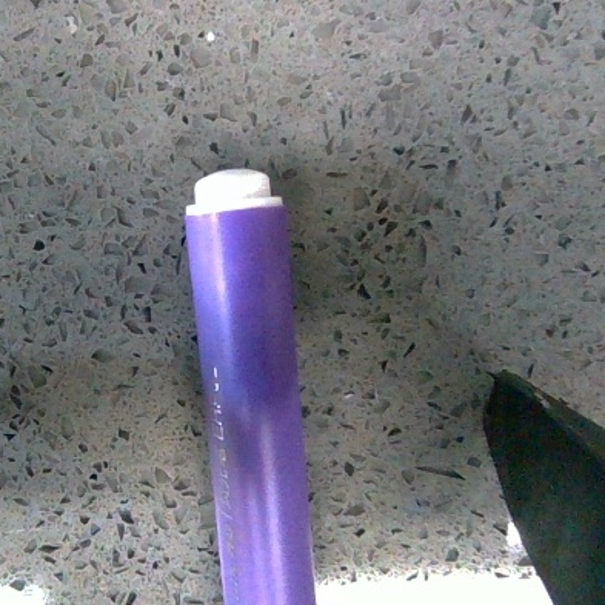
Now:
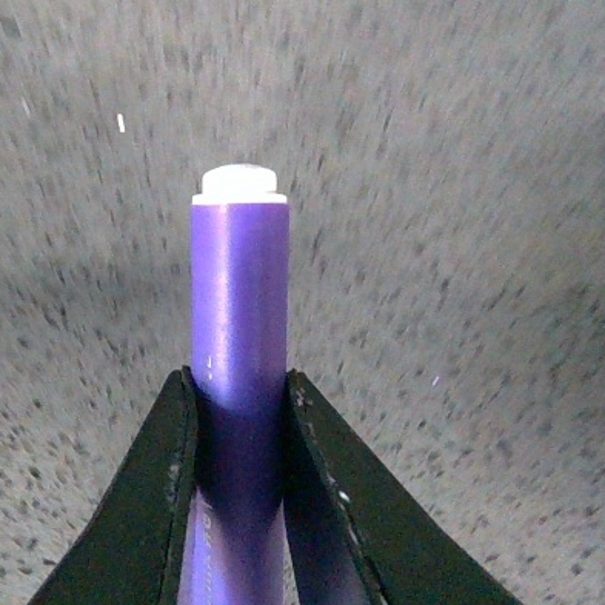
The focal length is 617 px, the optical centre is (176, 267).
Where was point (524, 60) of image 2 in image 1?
out of view
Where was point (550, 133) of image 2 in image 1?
out of view
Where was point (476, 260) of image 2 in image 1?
out of view
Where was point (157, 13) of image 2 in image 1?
out of view
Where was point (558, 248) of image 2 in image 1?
out of view
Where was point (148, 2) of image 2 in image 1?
out of view
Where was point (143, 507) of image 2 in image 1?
on the gripper
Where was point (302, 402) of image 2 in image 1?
on the gripper
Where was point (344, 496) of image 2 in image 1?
on the gripper
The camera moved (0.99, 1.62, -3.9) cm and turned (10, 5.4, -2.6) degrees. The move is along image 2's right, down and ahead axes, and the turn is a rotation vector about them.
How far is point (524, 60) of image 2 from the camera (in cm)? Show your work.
Same point in image 1: out of view, so can't triangulate
Estimated depth ≈ 16.0 cm
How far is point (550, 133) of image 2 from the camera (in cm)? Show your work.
Same point in image 1: out of view, so can't triangulate
Estimated depth ≈ 15.8 cm
